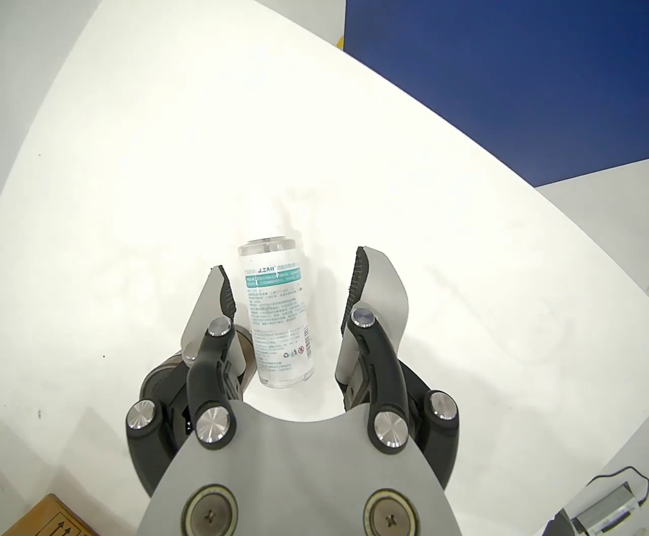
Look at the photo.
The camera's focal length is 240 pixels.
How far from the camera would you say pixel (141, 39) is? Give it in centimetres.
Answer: 18.6 centimetres
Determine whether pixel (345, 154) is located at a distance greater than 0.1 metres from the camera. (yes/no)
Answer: yes
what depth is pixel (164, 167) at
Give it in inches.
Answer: 7.6 inches
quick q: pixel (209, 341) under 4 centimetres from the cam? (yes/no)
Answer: no
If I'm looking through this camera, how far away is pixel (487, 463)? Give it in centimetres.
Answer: 18.3 centimetres
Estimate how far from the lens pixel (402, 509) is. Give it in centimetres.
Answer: 4.6 centimetres
